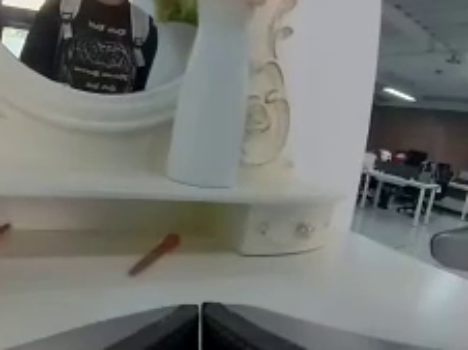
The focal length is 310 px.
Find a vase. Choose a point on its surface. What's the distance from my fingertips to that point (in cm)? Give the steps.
Where the fingertips would meet: at (221, 305), depth ≈ 11.0 cm
Vase: at (210, 110), depth ≈ 36.0 cm
Ahead = object depth − fingertip depth = 36.0 − 11.0 = 25.0 cm
Right of the fingertips ≈ 0.4 cm
Down from the fingertips ≈ -11.4 cm
Straight-line distance = √(ahead² + right² + down²) = √(25.0² + 0.4² + (-11.4)²) = 27.5 cm
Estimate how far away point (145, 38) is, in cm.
44.2
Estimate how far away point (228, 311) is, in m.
0.10
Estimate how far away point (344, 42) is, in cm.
61.0
